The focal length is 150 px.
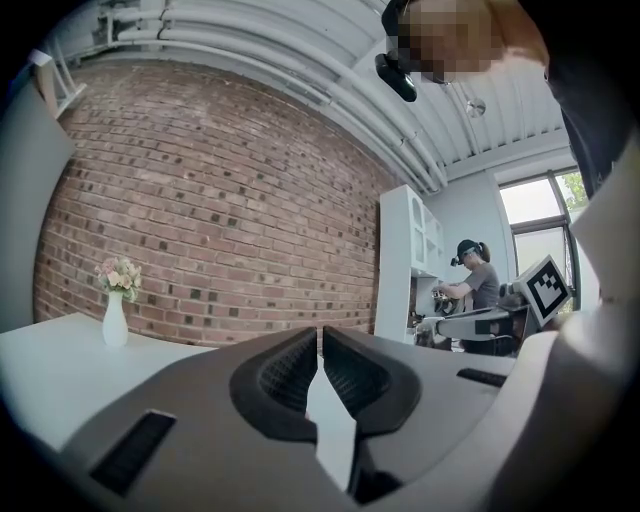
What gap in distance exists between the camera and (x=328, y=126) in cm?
116.3

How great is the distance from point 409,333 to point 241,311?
1252 mm

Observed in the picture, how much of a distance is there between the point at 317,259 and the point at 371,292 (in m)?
0.581

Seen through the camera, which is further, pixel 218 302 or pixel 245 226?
pixel 245 226

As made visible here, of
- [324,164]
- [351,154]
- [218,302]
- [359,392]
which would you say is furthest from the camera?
[351,154]

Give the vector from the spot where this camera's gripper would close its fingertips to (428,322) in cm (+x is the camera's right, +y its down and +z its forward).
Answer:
(16.4, 5.6, 8.7)

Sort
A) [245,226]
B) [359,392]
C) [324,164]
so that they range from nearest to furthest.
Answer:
[359,392] < [245,226] < [324,164]

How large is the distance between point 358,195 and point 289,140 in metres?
0.699

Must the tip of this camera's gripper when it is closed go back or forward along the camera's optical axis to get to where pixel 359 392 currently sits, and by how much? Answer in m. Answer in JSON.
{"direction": "back", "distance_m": 0.048}

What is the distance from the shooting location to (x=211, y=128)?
24.48 inches

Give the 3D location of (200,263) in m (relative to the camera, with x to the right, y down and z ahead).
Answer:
(-0.537, 0.045, 0.581)

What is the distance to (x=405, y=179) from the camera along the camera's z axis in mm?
1912

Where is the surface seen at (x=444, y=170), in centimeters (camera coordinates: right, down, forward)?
(194.5, -129.8, 178.7)

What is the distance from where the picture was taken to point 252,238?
28.61 inches

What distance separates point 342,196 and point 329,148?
45.1 cm

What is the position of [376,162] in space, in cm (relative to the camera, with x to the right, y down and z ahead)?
(64.9, -104.2, 151.9)

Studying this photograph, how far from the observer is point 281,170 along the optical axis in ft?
2.809

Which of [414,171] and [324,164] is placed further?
[414,171]

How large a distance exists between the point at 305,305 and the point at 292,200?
0.628m

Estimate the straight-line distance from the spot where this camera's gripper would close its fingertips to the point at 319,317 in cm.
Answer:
85.0

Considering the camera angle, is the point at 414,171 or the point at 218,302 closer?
the point at 218,302

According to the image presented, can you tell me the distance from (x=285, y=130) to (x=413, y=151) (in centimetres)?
159.3

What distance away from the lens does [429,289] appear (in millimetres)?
1386

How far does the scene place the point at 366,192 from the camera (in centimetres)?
130.5

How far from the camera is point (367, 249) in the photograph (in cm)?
120.9

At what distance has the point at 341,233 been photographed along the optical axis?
106.6cm

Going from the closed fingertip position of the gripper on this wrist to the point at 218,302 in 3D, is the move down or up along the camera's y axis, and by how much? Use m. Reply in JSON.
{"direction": "down", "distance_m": 0.172}
